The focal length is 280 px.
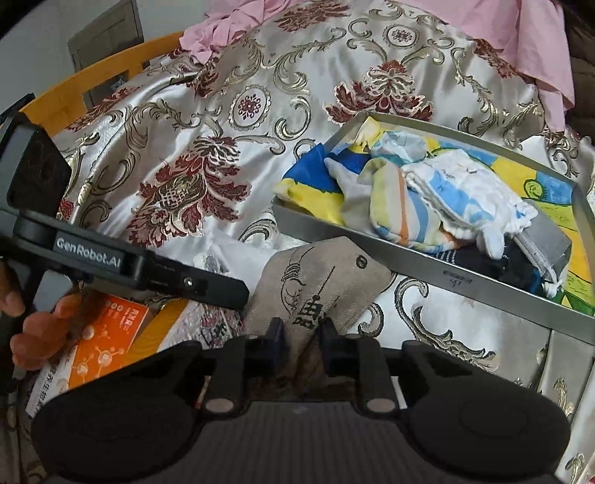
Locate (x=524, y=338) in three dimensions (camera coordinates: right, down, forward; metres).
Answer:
(0.176, 0.062, 0.158)

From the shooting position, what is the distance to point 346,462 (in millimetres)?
38

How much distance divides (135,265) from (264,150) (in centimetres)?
28.3

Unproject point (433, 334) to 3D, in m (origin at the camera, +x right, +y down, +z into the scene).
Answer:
(0.096, 0.055, 0.179)

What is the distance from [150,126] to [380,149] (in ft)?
0.98

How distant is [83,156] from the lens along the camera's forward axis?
240 mm

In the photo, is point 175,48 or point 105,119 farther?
point 175,48

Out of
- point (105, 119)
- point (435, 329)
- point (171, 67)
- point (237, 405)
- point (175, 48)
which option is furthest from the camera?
point (175, 48)

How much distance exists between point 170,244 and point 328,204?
0.521ft

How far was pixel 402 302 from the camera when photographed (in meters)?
0.20

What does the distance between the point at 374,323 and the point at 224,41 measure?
71.0 centimetres

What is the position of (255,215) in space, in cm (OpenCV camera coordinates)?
(-4.7, -4.6, 28.3)

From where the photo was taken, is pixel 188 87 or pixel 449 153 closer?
pixel 449 153

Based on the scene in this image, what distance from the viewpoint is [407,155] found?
26.3 cm

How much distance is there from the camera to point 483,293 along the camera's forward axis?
17.6 centimetres

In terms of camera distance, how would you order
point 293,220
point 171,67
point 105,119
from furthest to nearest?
point 171,67
point 105,119
point 293,220

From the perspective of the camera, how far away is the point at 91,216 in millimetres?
250

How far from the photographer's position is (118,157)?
0.27 metres

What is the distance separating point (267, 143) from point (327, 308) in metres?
0.29

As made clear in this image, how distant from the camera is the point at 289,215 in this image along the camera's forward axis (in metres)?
0.24

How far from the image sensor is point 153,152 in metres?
0.32

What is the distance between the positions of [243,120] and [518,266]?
39.1 cm

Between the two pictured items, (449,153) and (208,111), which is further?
(208,111)
